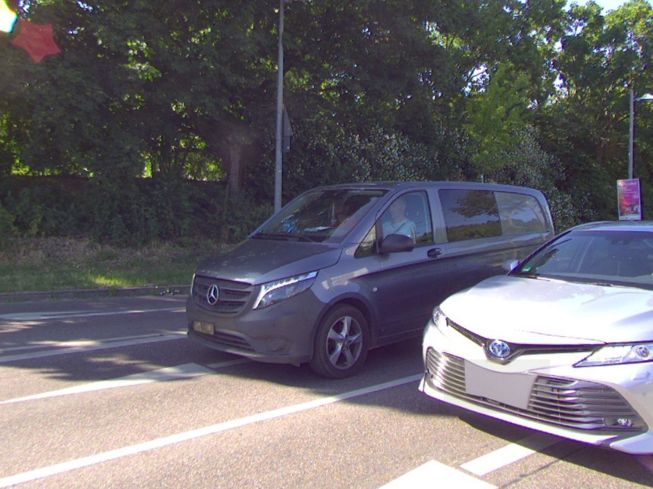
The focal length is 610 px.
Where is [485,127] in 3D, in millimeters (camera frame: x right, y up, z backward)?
(5820, 4161, -22568)

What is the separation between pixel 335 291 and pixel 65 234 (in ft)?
33.9

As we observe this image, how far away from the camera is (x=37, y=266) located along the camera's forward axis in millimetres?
11959

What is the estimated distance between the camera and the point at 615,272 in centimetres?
499

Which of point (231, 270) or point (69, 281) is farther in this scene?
point (69, 281)

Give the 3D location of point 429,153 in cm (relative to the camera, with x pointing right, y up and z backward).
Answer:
(389, 334, -2317)

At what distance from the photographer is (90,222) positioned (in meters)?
14.3

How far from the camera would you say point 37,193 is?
13.4m

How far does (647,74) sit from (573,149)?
15.8 feet

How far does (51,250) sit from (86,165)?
6.43ft

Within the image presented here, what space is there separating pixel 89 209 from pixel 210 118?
3729mm

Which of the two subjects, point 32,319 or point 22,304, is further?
point 22,304

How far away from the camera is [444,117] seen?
2558 centimetres

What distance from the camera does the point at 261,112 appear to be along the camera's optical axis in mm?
14288

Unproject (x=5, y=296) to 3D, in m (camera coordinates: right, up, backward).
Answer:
(-5.30, -0.83, -9.77)

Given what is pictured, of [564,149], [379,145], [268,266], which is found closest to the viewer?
[268,266]

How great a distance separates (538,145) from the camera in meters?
28.1

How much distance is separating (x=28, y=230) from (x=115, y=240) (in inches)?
74.3

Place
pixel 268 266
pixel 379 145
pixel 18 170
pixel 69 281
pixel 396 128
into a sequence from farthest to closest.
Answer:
pixel 396 128 > pixel 379 145 > pixel 18 170 > pixel 69 281 > pixel 268 266

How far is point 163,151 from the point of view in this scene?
18.4 metres

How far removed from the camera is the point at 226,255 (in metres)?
6.13

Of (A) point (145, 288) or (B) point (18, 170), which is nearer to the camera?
(A) point (145, 288)

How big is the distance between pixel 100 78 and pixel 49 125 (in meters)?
1.58
